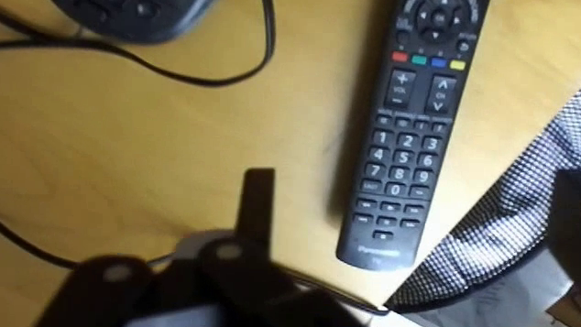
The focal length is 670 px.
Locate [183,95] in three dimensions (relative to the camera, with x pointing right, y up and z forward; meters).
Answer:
(-0.061, 0.039, 0.381)

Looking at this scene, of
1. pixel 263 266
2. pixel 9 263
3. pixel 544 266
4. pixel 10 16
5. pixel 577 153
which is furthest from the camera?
pixel 544 266

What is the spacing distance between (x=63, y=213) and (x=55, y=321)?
32.6 centimetres

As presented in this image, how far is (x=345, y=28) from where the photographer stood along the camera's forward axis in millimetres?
370

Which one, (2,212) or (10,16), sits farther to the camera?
(2,212)

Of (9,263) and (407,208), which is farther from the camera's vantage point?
(9,263)

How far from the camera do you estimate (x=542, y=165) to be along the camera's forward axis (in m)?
0.842

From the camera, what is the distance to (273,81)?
381mm

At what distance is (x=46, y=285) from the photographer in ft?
1.426

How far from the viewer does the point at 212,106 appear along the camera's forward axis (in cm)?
38.5

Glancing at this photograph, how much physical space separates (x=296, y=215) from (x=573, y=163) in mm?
545

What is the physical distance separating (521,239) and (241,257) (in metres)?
0.824

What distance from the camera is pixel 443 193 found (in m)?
0.425

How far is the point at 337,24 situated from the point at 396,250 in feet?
0.466

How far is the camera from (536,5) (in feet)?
1.227

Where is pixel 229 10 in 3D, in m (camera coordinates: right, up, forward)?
(-0.033, 0.083, 0.361)

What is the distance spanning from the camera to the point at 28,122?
1.256ft
